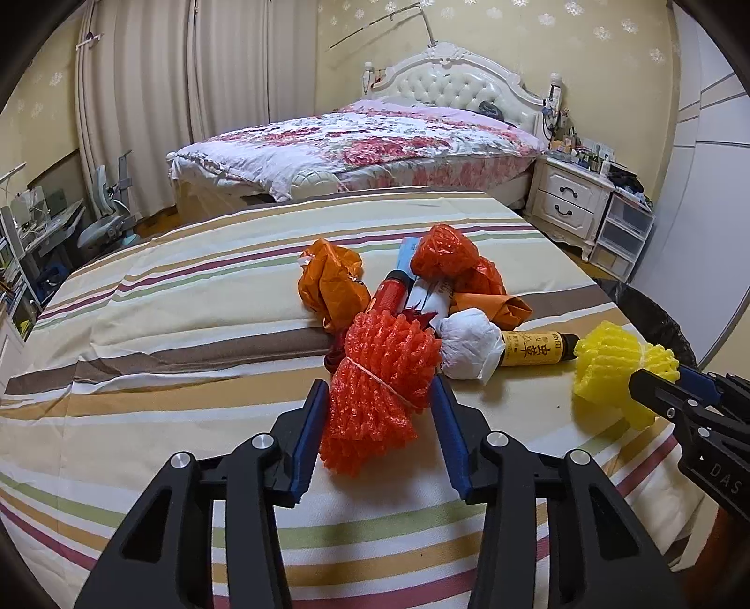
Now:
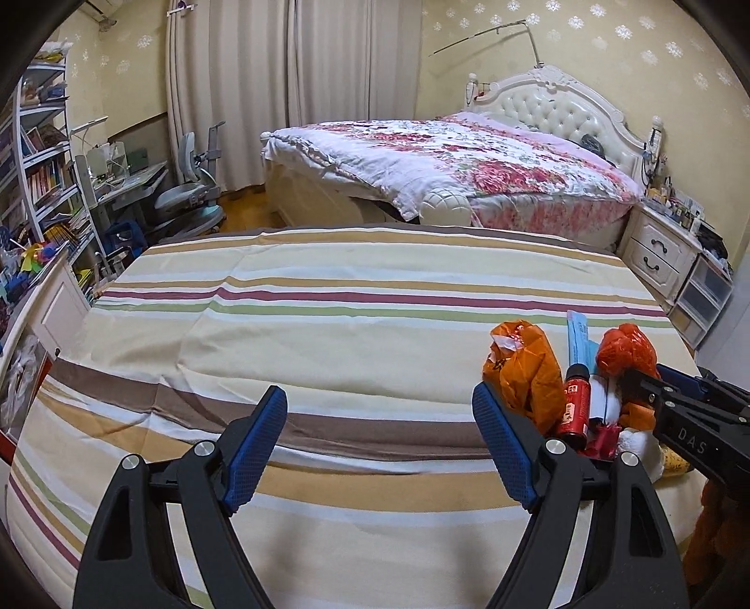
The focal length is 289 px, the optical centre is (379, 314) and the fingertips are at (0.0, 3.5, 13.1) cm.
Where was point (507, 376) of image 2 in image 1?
[301, 284]
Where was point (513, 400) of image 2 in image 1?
[312, 303]
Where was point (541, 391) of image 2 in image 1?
[328, 287]
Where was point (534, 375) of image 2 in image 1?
[320, 275]
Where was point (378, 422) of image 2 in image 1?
[214, 344]
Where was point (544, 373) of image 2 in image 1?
[328, 271]
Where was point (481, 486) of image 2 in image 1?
[286, 382]
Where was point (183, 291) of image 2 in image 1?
[94, 296]
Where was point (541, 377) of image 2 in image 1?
[326, 276]
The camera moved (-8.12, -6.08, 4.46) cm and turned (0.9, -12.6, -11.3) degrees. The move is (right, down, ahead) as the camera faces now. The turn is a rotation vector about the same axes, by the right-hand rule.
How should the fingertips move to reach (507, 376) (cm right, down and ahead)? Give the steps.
Match in image 1: (301, 284)
Lens distortion: too large to triangulate
Depth ≈ 15.6 cm
Right of the camera ≈ 7.6 cm
Down from the camera ≈ 3.7 cm
Offset = (right, down, depth) − fingertips = (7.6, 3.7, 15.6) − (0.0, 3.5, 13.1) = (7.6, 0.2, 2.5) cm
Would closing now pinch that exact spot? no
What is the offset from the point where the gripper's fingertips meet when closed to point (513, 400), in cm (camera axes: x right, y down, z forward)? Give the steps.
Match in image 1: (312, 303)
Lens distortion: too large to triangulate
Depth ≈ 15.4 cm
Right of the camera ≈ 8.1 cm
Down from the camera ≈ 5.2 cm
Offset = (right, down, depth) − fingertips = (8.1, 5.2, 15.4) − (0.0, 3.5, 13.1) = (8.1, 1.7, 2.3) cm
Would closing now pinch that exact spot? no
